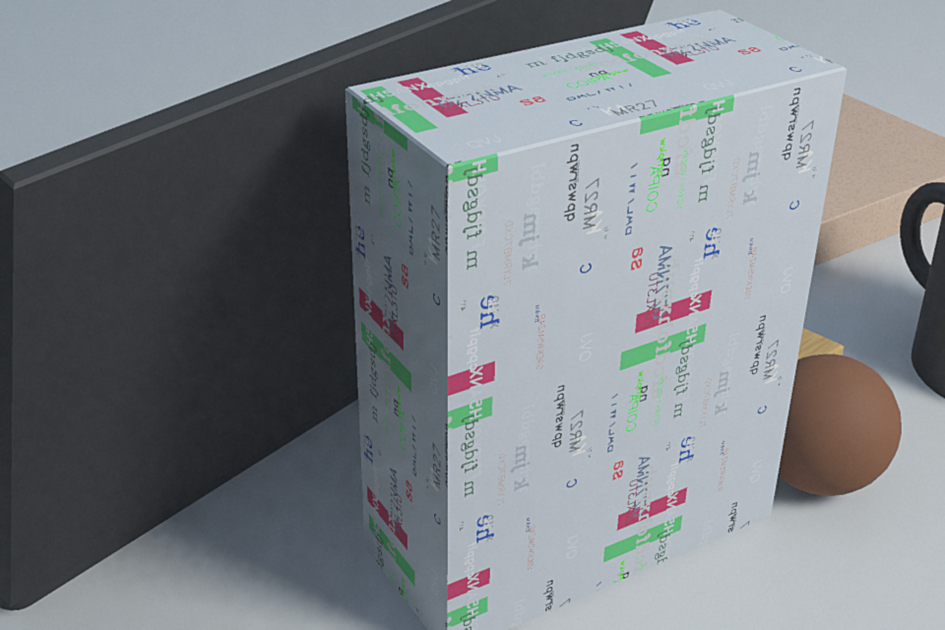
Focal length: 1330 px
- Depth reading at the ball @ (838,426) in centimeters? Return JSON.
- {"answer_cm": 50.6}
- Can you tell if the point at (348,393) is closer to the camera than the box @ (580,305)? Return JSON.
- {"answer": false}
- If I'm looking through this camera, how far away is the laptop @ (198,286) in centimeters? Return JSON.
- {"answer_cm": 43.6}
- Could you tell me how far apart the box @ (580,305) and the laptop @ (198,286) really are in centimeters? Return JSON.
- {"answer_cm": 12.6}
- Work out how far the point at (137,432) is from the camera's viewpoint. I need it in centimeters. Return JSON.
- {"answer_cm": 46.4}
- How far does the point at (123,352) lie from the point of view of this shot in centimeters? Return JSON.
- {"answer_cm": 42.7}
